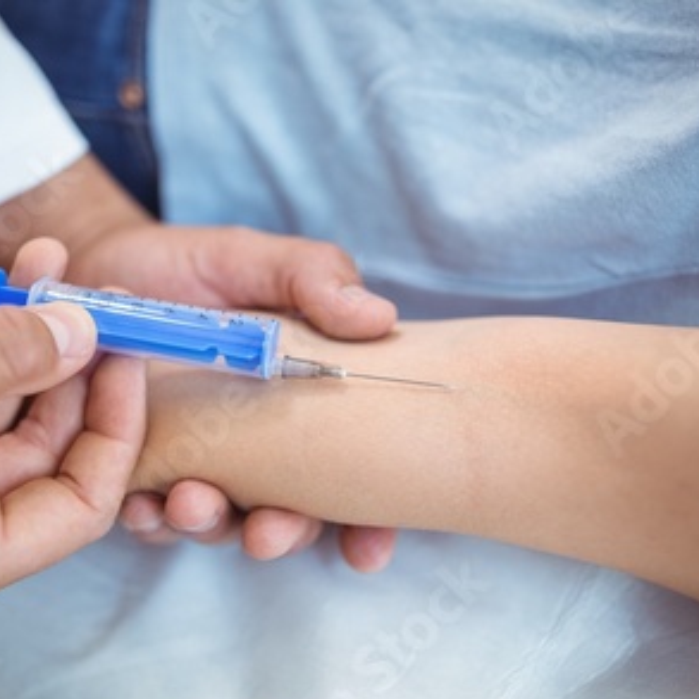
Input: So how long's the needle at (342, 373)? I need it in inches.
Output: Maybe 1.9 inches.
